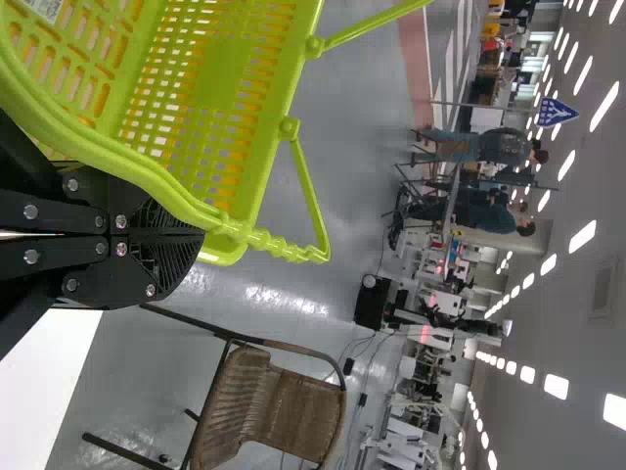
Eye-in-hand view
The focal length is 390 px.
The surface at [306, 96] and the surface at [242, 390] sit about 1.7 metres from each other.
Of the surface at [379, 326] and the surface at [242, 390], the more distant from the viewpoint is the surface at [379, 326].
Comparing how far the surface at [24, 355] and the surface at [392, 323] are from the camera, the nearer is the surface at [24, 355].
The camera is separated from the surface at [306, 96] by 2.4 metres.
From the viewpoint of this photo, the surface at [352, 208] is 3.5 metres away.
The distance from the camera to the surface at [146, 387] is 1.6 metres.
The distance of the surface at [24, 355] from the surface at [379, 326] is about 4.0 metres.
